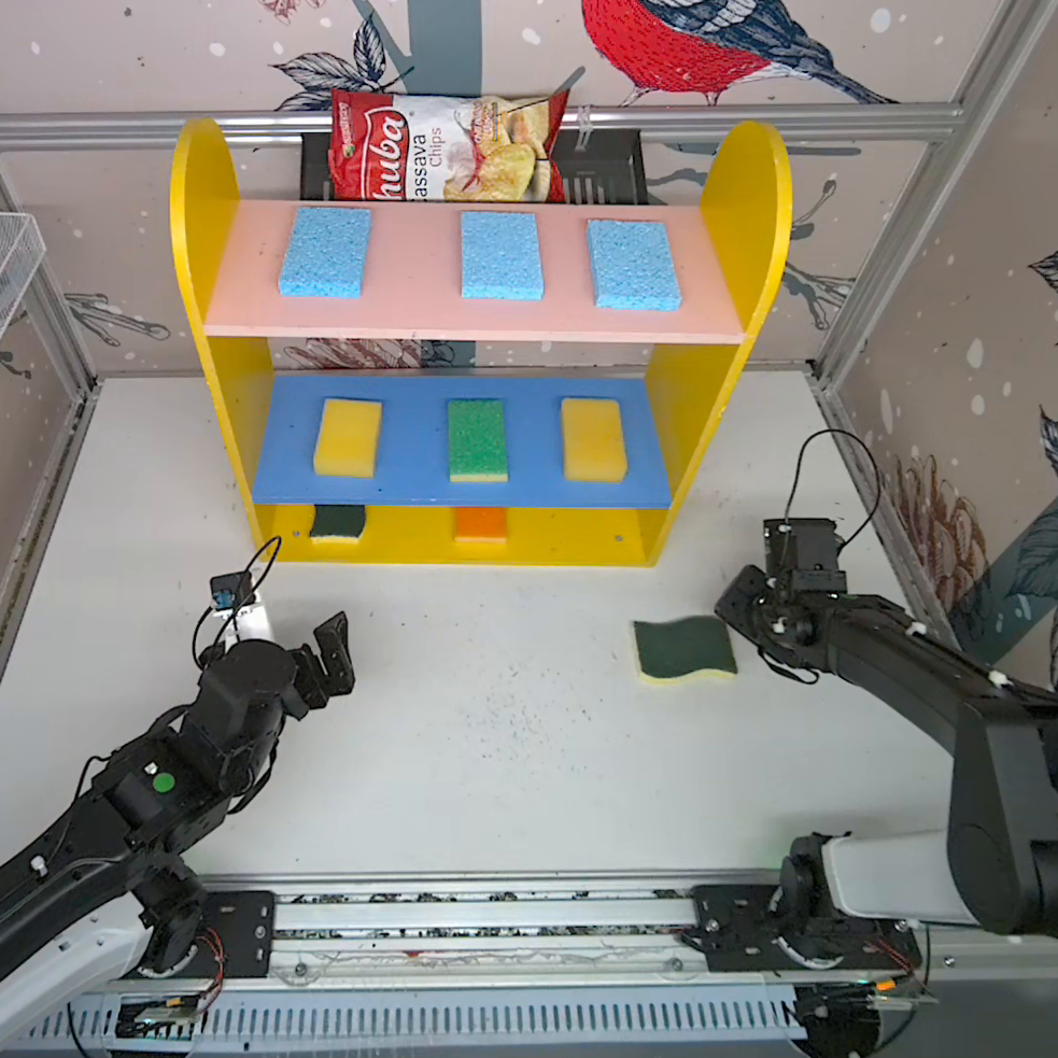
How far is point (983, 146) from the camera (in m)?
0.946
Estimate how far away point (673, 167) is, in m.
1.007
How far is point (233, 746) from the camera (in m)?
0.603
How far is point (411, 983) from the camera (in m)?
0.724
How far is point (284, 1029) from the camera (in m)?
0.706
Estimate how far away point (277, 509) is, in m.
1.058
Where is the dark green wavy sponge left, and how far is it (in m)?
(329, 519), 1.027 m
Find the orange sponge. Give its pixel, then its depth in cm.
(474, 524), 102.5 cm
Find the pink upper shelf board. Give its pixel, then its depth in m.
(413, 290), 0.740 m
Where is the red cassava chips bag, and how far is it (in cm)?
(383, 146), 88.1 cm
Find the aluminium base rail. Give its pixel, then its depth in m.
(445, 971), 0.732 m
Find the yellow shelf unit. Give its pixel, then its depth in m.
(456, 393), 0.999 m
